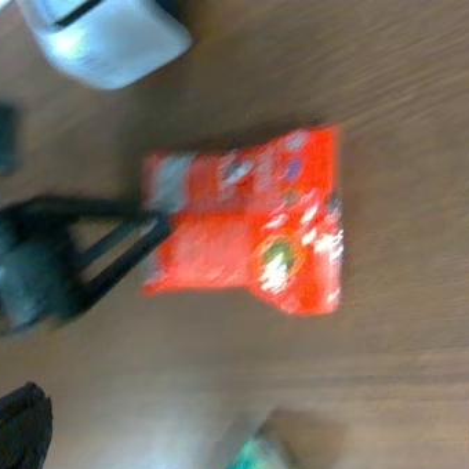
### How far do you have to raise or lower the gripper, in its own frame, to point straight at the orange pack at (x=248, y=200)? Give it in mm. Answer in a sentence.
The gripper should go 21 mm down.

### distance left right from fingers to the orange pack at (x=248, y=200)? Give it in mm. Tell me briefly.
Looks like 10 mm to the left.

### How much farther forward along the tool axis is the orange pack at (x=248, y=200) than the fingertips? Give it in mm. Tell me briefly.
Roughly 201 mm ahead of the tips.

